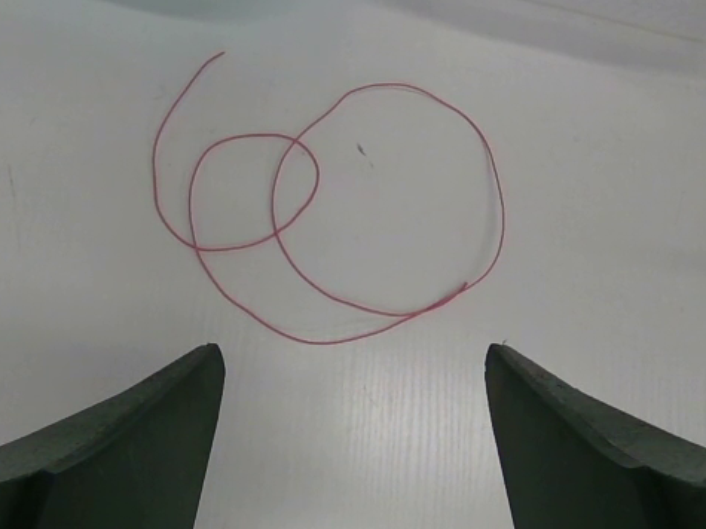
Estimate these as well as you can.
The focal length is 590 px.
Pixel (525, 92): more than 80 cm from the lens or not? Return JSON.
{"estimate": false}

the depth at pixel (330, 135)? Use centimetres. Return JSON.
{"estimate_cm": 33.6}

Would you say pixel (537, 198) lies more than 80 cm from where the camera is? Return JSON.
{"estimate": false}

